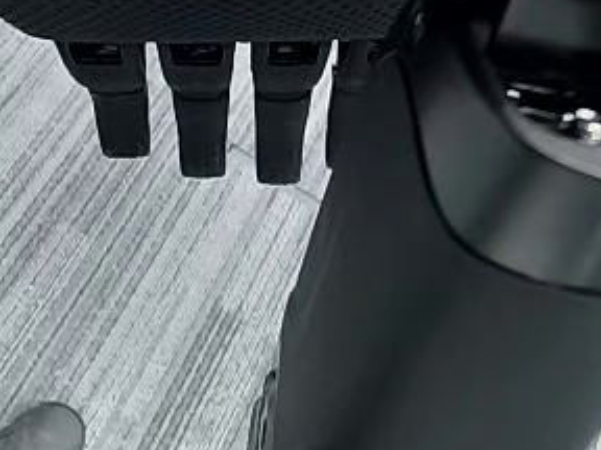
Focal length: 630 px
The estimated depth of the surface at (562, 228) from the camera is 2 inches.
The camera is separated from the surface at (126, 113) by 6 inches.
The surface at (151, 251) appears at a camera distance of 24 inches.
Given the surface at (5, 440) and the surface at (94, 192), the farther one from the lens is the surface at (94, 192).
